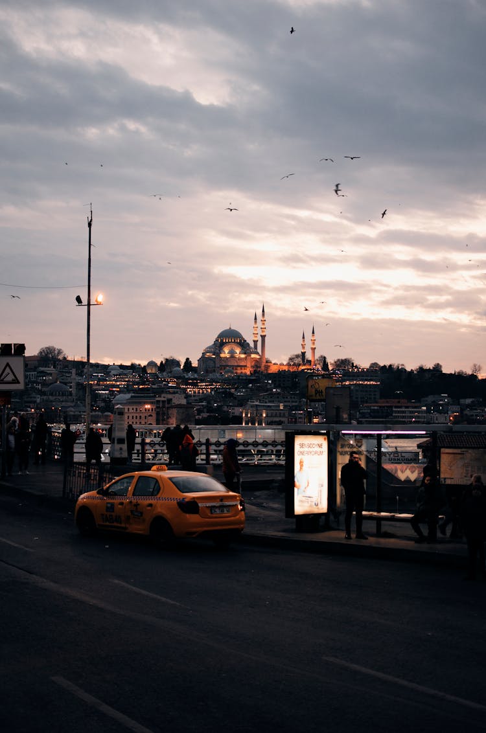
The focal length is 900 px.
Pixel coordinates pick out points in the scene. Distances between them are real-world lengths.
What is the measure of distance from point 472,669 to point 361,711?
1.75 meters

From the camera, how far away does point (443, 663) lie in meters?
8.37

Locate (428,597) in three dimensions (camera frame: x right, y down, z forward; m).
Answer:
(2.41, 3.01, 11.71)

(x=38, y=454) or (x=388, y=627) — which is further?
(x=38, y=454)

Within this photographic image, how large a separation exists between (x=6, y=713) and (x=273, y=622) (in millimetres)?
3989

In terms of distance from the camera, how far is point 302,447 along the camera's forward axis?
17.8 metres

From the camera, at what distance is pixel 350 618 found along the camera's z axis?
10344mm

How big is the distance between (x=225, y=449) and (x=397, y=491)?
5181 mm

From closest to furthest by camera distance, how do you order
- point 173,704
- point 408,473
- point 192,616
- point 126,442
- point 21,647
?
point 173,704 → point 21,647 → point 192,616 → point 408,473 → point 126,442

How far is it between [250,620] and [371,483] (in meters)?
9.07

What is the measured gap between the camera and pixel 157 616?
1019cm

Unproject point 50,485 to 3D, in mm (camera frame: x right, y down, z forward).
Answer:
(-5471, 3375, 25594)

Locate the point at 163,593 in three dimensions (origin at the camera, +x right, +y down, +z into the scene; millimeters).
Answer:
(-1028, 2942, 11680)

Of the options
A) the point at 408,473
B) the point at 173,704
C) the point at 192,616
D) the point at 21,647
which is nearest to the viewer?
the point at 173,704

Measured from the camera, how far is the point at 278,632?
955 cm

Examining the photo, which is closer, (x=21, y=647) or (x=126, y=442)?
(x=21, y=647)

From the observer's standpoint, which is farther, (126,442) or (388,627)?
(126,442)

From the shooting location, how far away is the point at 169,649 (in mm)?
8633

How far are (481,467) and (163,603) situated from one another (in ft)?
24.7

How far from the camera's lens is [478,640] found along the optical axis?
934 cm

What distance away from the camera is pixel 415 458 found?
1802cm

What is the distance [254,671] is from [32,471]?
23.5 meters

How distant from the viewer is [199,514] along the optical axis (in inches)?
611
